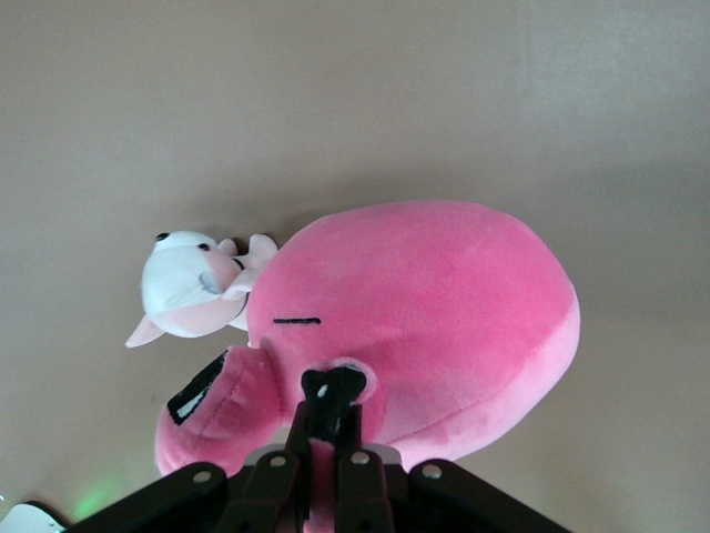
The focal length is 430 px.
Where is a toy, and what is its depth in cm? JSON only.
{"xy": [195, 285], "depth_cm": 41.5}
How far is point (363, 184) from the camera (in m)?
0.504
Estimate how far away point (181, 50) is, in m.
0.510
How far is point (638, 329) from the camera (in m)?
0.476
